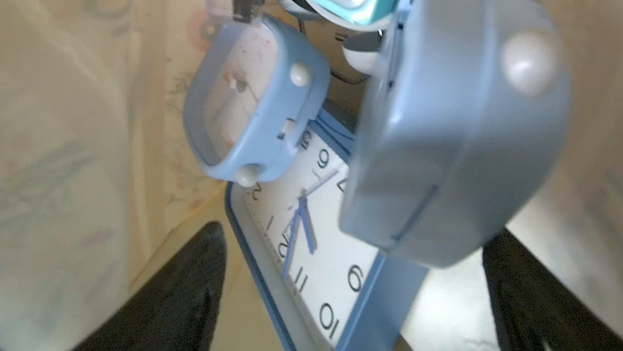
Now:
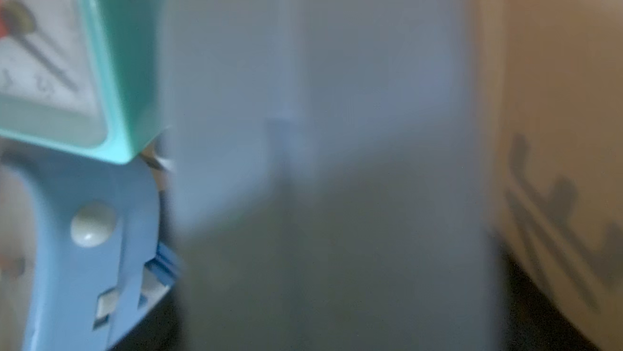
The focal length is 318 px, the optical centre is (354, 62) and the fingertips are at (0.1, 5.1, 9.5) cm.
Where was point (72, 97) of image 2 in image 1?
out of view
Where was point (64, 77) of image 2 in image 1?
out of view
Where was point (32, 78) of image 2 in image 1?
out of view
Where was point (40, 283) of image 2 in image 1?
[266, 94]
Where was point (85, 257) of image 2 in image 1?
[290, 91]
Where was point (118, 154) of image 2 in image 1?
[362, 17]
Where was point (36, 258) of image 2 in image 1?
[268, 78]
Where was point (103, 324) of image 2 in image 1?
[281, 138]
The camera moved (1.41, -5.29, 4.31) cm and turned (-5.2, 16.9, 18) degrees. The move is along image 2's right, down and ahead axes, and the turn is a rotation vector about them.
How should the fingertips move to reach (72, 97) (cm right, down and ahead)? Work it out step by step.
Same point in image 1: out of view, so can't triangulate
Estimated depth ~ 8.5 cm
Right of the camera = (x - centre x) * depth / focal length = (72 - 354) * 8.5 / 318 = -7.5 cm
Down from the camera = (y - centre y) * depth / focal length = (97 - 62) * 8.5 / 318 = 0.9 cm
Offset = (right, down, depth) - fingertips = (-7.5, 0.9, 8.5) - (0.1, 5.1, 9.5) = (-7.6, -4.2, -1.0) cm
Between the fingers? no
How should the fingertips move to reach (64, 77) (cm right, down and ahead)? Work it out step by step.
Same point in image 1: out of view, so can't triangulate
Estimated depth ~ 8.3 cm
Right of the camera = (x - centre x) * depth / focal length = (64 - 354) * 8.3 / 318 = -7.6 cm
Down from the camera = (y - centre y) * depth / focal length = (77 - 62) * 8.3 / 318 = 0.4 cm
Offset = (right, down, depth) - fingertips = (-7.6, 0.4, 8.3) - (0.1, 5.1, 9.5) = (-7.7, -4.7, -1.2) cm
Between the fingers? no
